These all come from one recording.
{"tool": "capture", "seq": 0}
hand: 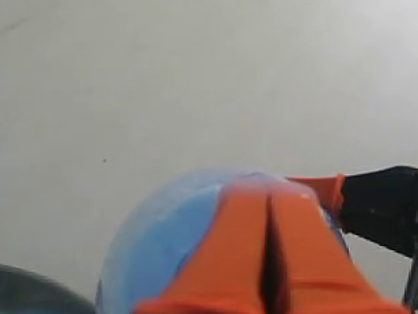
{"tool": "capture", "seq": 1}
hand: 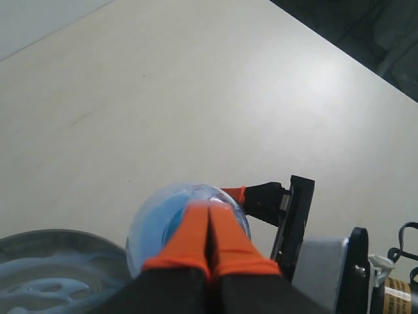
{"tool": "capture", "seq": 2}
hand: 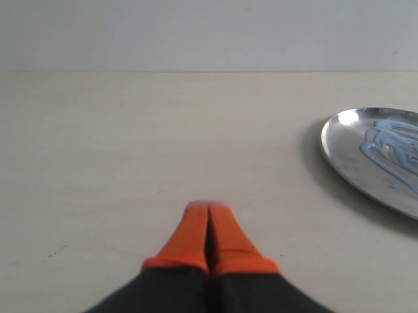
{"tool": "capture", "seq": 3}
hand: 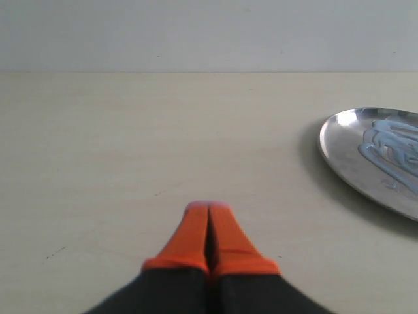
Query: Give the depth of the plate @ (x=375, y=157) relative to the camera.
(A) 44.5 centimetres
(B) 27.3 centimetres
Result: A
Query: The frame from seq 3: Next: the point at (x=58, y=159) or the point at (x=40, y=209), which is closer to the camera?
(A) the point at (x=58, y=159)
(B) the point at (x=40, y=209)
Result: B
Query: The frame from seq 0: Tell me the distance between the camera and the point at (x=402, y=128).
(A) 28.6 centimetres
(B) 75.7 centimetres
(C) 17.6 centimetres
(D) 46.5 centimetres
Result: D
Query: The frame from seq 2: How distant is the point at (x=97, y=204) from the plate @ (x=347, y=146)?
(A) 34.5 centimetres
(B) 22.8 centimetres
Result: A
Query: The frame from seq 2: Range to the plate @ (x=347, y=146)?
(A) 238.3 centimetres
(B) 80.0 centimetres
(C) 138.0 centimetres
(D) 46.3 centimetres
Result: D
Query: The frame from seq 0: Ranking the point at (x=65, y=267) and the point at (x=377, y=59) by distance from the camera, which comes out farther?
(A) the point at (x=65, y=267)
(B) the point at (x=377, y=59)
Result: B
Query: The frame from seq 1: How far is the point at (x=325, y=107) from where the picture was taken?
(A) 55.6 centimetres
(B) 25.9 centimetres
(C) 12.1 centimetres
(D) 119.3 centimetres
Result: A
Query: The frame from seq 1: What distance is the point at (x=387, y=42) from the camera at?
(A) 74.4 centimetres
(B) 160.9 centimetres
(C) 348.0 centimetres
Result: B
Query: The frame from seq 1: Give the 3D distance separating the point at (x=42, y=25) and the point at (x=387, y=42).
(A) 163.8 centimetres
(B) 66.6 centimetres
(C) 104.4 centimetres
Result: A
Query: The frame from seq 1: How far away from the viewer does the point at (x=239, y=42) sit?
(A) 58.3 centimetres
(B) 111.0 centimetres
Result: A
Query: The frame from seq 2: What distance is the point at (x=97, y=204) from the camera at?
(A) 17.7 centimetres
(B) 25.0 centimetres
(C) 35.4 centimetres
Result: C
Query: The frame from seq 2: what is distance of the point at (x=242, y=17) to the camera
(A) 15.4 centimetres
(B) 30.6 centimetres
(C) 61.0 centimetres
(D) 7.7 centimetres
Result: C
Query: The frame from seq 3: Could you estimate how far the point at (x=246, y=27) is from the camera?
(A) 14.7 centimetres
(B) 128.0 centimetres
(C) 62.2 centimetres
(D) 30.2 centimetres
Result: C
